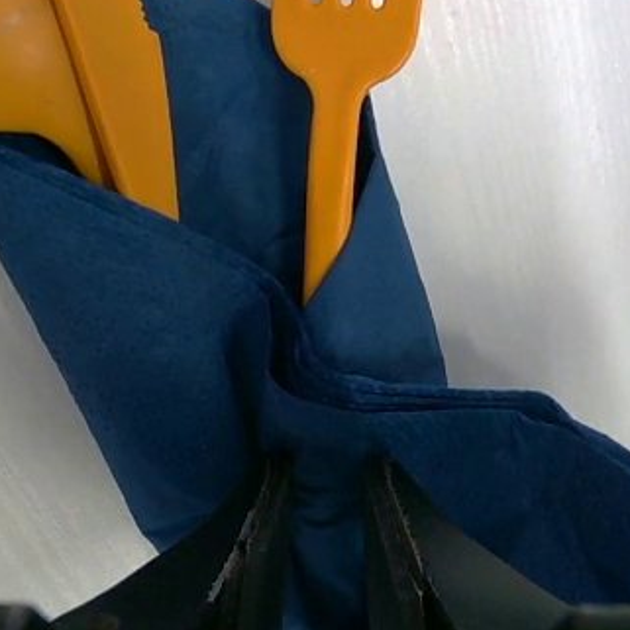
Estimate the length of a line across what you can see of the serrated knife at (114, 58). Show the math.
True span ≈ 1.3 cm
Opposite edges: (75, 71), (160, 45)
Span in pixels = √((160 − 75)² + (71 − 45)²) = 89 px
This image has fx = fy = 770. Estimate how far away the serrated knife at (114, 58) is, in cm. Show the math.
Distance = focal length × true span ÷ span in pixels = 770 × 1.3 ÷ 89 = 11.2 cm
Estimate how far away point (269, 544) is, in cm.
11.0
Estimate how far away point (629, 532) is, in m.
0.144
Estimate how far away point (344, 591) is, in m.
0.150
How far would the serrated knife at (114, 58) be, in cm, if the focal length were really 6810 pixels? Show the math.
Distance = focal length × true span ÷ span in pixels = 6810 × 1.3 ÷ 89 = 99.5 cm
